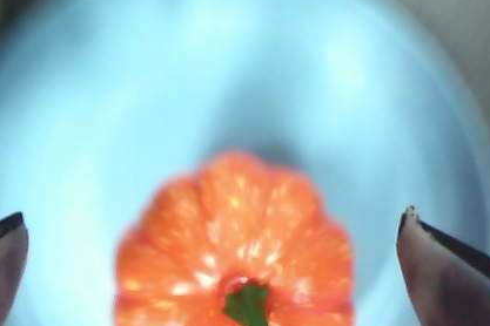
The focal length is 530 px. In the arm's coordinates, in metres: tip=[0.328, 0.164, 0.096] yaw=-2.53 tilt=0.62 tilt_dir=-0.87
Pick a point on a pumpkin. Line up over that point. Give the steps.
Pumpkin: pixel (233, 274)
Going straight down, the gripper lands at: (218, 231)
Gap right in the picture ≈ 0.004 m
Gap up in the picture ≈ -0.013 m
Picture right, in the arm's axes = (cos(yaw), sin(yaw)) = (cos(-2.53), sin(-2.53)) = (-0.819, -0.574)
Picture up, in the arm's axes = (-sin(yaw), cos(yaw)) = (0.574, -0.819)
Move = gap right × picture right + gap up × picture up = 0.004 × (-0.819, -0.574) + (-0.013) × (0.574, -0.819) = (-0.011, 0.008) m
New position = tip + move = (0.328, 0.164) + (-0.011, 0.008) = (0.317, 0.172) m
Distance to move = √((-0.011)² + 0.008²) = 0.014 m
Lined up before moving (within 0.02 m)? 0.014 < 0.02, so yes
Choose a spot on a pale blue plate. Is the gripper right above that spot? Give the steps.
Pale blue plate: pixel (181, 56)
Going straight down, the gripper lands at: (218, 231)
Gap right in the picture ≈ -0.019 m
Gap up in the picture ≈ 0.074 m
Picture right, in the arm's axes = (cos(yaw), sin(yaw)) = (cos(-2.53), sin(-2.53)) = (-0.819, -0.574)
Picture up, in the arm's axes = (-sin(yaw), cos(yaw)) = (0.574, -0.819)
Move = gap right × picture right + gap up × picture up = -0.019 × (-0.819, -0.574) + 0.074 × (0.574, -0.819) = (0.058, -0.050) m
New position = tip + move = (0.328, 0.164) + (0.058, -0.050) = (0.386, 0.114) m
Distance to move = √(0.058² + (-0.050)²) = 0.077 m
Lined up (within 0.02 m)? 0.077 ≥ 0.02, so no
